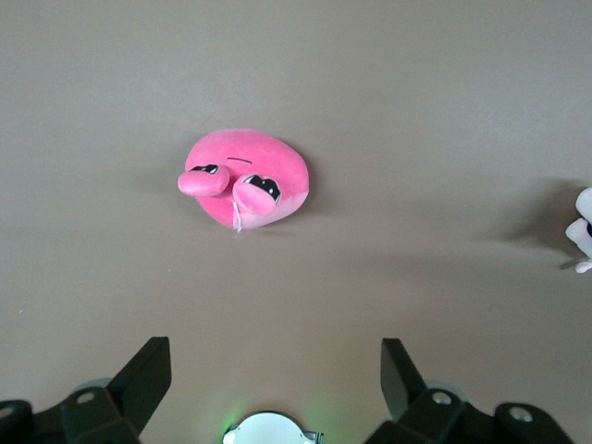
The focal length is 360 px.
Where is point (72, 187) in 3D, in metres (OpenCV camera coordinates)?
(-0.395, -0.067, 0.621)

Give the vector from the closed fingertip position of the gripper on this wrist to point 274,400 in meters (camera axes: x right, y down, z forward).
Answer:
(-0.037, 0.272, 0.517)

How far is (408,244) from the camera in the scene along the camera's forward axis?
601 millimetres

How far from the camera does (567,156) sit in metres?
0.554

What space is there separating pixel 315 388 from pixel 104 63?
67.2 cm

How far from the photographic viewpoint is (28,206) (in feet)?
2.080

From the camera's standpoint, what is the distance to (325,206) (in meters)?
0.597

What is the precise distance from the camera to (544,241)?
23.01 inches

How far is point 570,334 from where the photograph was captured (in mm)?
615

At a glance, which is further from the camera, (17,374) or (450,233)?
(17,374)

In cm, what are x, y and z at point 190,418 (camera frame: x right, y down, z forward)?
(-21.5, 38.2, 70.5)

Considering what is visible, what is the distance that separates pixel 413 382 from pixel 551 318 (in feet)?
2.119

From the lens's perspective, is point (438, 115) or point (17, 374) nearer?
point (438, 115)

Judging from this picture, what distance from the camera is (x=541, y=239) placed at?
23.00 inches

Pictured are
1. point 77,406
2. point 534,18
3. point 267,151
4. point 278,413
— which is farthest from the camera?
point 278,413

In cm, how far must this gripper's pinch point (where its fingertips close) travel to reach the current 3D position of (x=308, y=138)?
45.9

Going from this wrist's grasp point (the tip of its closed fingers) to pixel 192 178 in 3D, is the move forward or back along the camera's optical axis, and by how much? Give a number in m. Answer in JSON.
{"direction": "forward", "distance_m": 0.242}

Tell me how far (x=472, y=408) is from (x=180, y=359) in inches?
25.80

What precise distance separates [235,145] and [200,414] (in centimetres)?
54.5

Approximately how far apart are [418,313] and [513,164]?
0.289m

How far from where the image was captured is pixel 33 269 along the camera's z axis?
0.661m

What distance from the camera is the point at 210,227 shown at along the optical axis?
0.619 metres

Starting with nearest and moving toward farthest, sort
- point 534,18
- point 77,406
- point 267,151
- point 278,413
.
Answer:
point 77,406 < point 267,151 < point 534,18 < point 278,413

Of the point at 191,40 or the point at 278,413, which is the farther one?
the point at 278,413

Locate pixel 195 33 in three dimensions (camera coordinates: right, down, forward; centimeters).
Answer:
(-16.0, -29.8, 55.2)

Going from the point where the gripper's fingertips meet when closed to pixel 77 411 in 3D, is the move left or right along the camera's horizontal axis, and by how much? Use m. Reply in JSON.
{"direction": "left", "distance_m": 0.053}

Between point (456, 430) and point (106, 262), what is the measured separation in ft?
2.219
